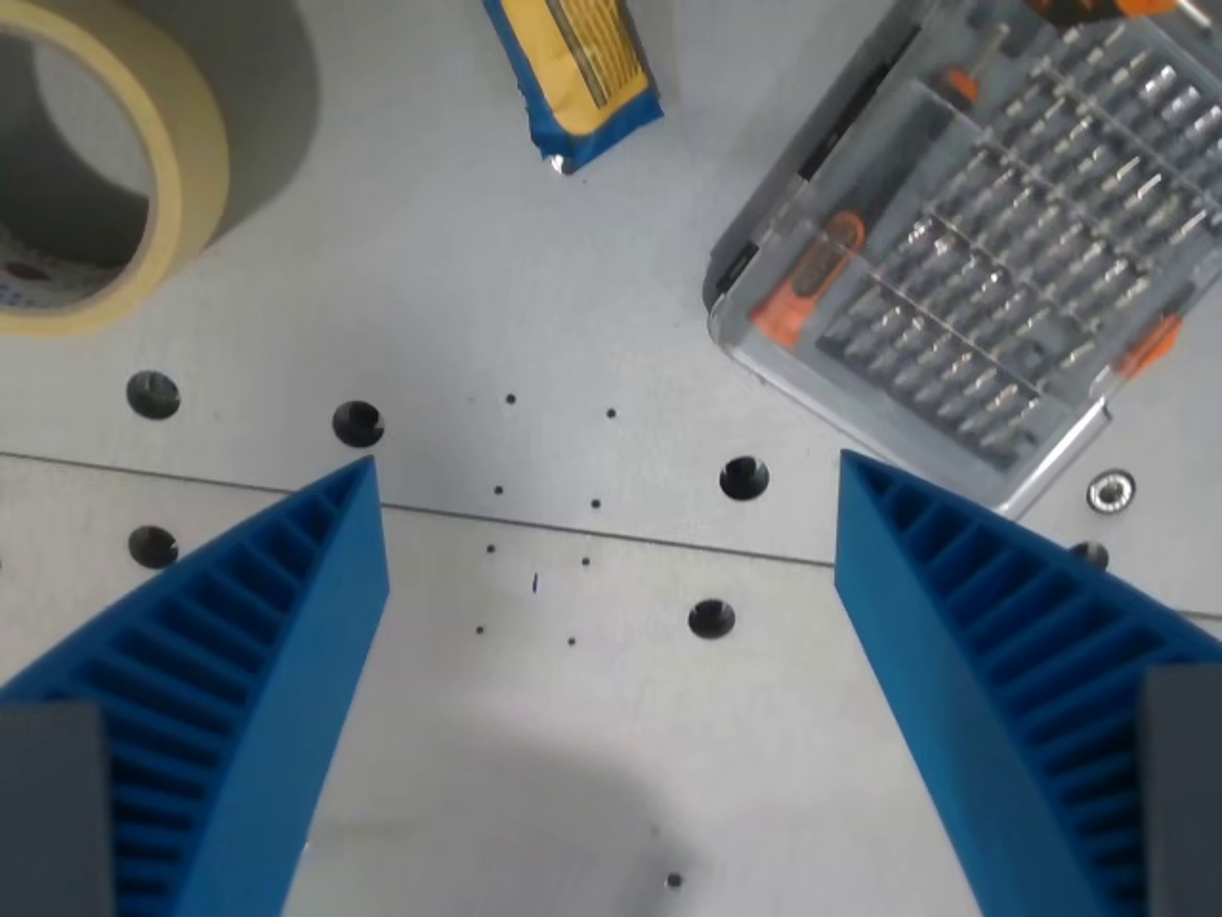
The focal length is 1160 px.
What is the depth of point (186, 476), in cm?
41.6
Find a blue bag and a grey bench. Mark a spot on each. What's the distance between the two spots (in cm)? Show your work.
Blue bag: at (575, 75), depth ≈ 33.4 cm
Grey bench: at (571, 308), depth ≈ 39.2 cm
Offset across the image ≈ 5.8 cm
Depth offset = 39.2 - 33.4 = 5.8 cm
Total distance = √(offset across the image² + depth offset²) = √(5.8² + 5.8²) = 8.2 cm
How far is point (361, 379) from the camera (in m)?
0.401
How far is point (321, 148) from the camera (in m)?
0.368
